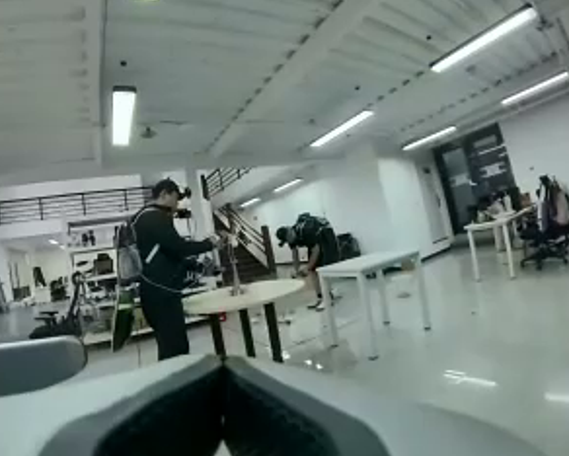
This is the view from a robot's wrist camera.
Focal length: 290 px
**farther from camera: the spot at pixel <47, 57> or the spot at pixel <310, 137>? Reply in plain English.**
The spot at pixel <310, 137> is more distant.

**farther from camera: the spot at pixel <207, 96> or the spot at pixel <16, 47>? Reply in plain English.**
The spot at pixel <207, 96> is more distant.

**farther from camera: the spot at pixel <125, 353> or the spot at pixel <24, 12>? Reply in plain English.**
The spot at pixel <125, 353> is more distant.

